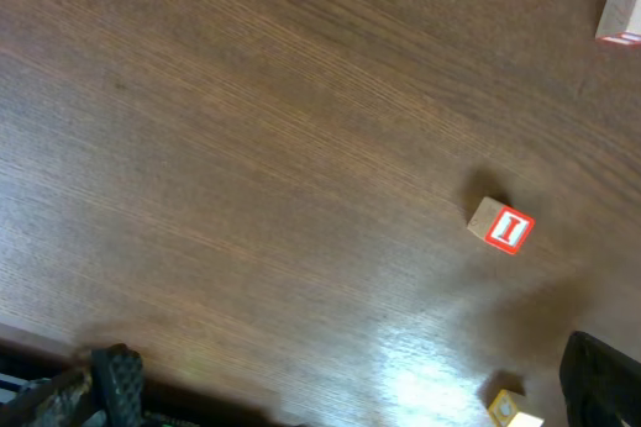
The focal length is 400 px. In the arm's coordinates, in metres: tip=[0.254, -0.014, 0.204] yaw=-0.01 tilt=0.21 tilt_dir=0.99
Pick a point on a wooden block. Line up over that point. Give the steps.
Wooden block: pixel (636, 19)
Where the gripper would land: (304, 188)
Offset right in the picture ≈ 0.219 m
Offset up in the picture ≈ 0.118 m
Picture right, in the arm's axes = (cos(yaw), sin(yaw)) = (cos(-0.01), sin(-0.01)) = (1.000, -0.010)
Picture up, in the arm's axes = (-sin(yaw), cos(yaw)) = (0.010, 1.000)
Move = offset right × picture right + offset up × picture up = 0.219 × (1.000, -0.010) + 0.118 × (0.010, 1.000) = (0.220, 0.116) m
Goal = tip + move = (0.254, -0.014) + (0.220, 0.116) = (0.474, 0.102) m
Length of the move = √(0.220² + 0.116²) = 0.249 m
Already lined up (within 0.02 m)? 0.249 ≥ 0.02, so no
